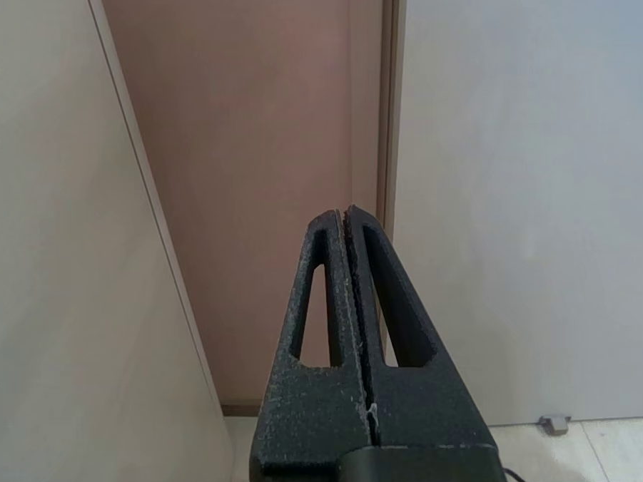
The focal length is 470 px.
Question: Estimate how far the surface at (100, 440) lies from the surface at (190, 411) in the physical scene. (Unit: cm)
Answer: 20.6 cm

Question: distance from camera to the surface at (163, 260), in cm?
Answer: 50.5 cm

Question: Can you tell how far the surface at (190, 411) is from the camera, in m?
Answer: 0.566 m

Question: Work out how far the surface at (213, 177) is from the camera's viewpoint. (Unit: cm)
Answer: 63.4 cm

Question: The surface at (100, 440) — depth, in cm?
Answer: 36.7 cm

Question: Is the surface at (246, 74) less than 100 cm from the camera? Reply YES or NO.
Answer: YES

